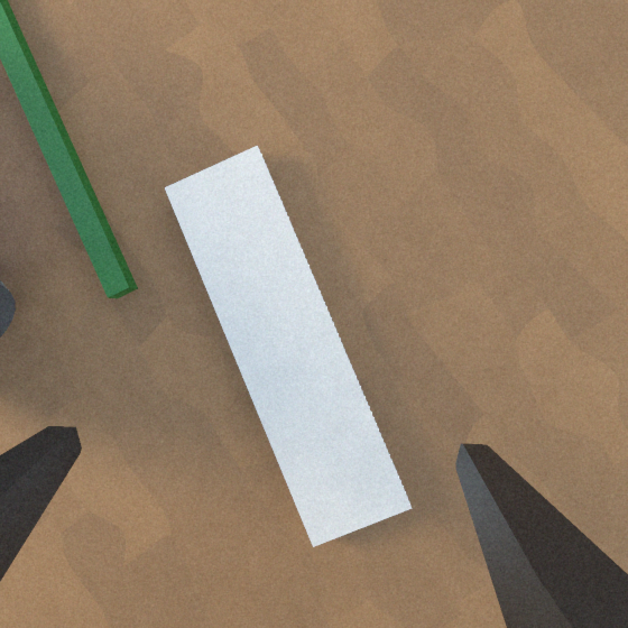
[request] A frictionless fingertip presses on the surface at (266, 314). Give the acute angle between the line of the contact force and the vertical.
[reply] 0 deg
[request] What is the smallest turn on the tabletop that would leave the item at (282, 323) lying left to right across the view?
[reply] 67 deg
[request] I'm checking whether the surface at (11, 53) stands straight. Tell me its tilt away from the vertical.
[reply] 90 deg
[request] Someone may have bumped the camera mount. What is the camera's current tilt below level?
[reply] 86 deg
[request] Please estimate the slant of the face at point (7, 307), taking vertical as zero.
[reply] 0 deg
